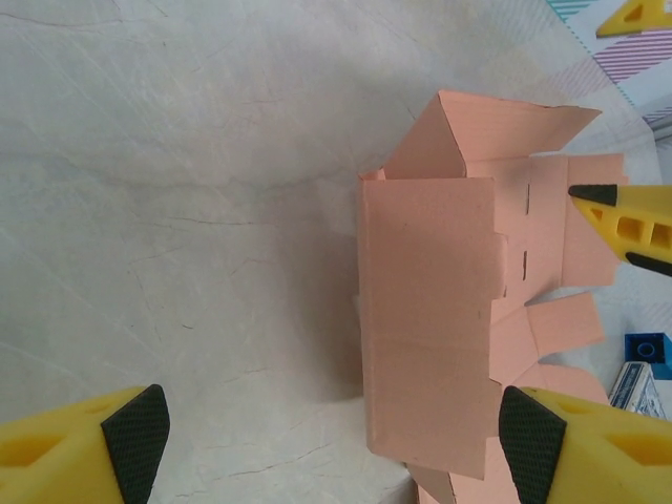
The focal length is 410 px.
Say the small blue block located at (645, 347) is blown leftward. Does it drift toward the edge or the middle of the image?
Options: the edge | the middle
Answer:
the middle
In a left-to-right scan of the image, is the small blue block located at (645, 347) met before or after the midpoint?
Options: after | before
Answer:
after
